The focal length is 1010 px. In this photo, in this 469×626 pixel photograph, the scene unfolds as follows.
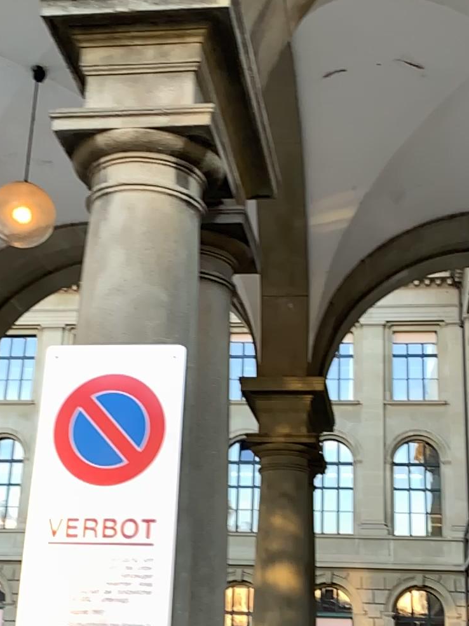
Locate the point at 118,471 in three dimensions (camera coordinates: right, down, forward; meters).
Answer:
(-0.31, 0.42, 2.72)

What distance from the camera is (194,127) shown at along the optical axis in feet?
10.2

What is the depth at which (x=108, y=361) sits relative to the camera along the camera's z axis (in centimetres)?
283

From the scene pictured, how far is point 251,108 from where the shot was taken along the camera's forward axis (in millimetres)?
3925

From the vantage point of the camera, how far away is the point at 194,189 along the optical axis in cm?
316

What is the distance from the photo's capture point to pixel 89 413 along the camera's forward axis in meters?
2.76

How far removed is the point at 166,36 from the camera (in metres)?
3.23

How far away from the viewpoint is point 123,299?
9.74ft

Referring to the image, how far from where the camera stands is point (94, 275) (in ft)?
9.82

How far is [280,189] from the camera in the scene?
4.10m

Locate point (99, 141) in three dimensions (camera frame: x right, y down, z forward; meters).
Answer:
(-0.41, -0.52, 3.10)
